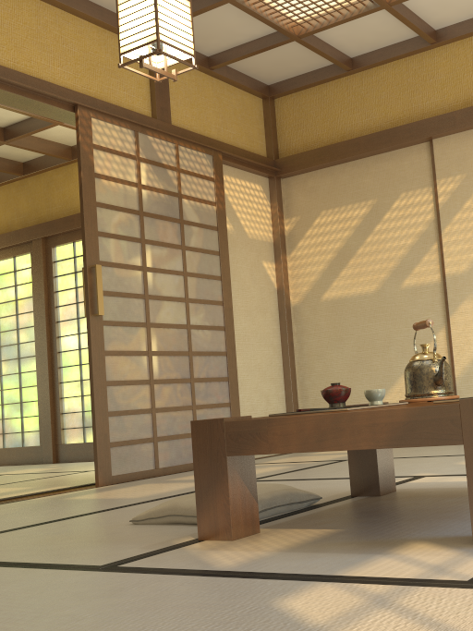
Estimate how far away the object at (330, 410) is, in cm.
272.0
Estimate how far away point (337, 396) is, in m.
2.644
